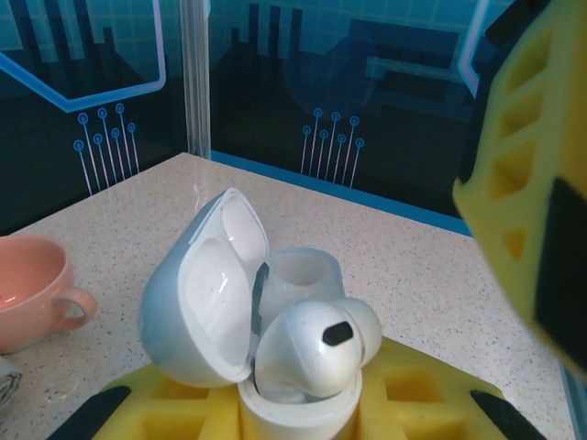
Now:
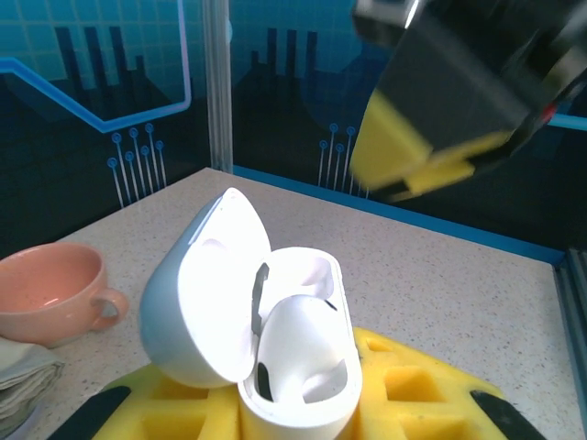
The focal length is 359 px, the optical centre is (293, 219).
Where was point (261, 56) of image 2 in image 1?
[242, 34]
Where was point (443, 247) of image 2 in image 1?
[429, 238]
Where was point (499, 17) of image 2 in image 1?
moved
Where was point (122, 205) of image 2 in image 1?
[90, 193]
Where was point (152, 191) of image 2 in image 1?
[124, 177]
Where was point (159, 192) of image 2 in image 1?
[131, 179]
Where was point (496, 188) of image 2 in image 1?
hidden
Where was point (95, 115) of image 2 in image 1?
[58, 93]
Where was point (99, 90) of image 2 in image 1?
[61, 64]
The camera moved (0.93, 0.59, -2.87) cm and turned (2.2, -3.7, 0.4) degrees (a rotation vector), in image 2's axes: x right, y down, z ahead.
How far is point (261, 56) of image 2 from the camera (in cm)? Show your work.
In image 1: (242, 34)
Lens distortion: small
Corrected for the turn = (242, 34) rotated by (-2.2, 3.7, -0.4) degrees = (265, 53)
Parallax in x = 265 - 261 = 4 px, too small to triangulate
Depth by eye ≈ 72.5 cm
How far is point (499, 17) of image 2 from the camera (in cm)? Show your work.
In image 1: it moved, so can't triangulate
Depth by eye ≈ 13.3 cm
